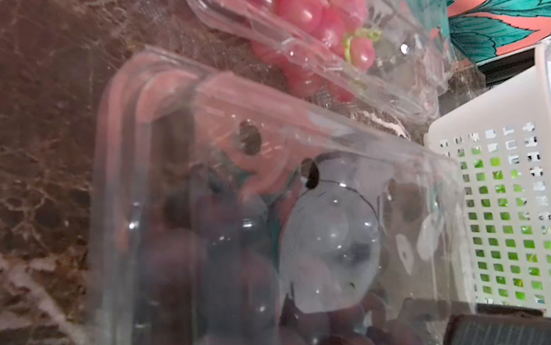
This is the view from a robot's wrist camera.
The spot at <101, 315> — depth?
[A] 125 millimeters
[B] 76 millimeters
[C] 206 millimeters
[A]

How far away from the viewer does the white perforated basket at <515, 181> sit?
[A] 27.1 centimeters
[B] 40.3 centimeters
[A]

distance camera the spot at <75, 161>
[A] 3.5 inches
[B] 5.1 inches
[B]

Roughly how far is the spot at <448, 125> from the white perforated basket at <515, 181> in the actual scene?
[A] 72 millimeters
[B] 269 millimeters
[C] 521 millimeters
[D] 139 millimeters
[A]

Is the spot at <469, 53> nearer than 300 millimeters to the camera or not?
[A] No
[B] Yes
[A]

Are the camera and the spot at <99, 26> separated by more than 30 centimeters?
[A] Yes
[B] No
[B]

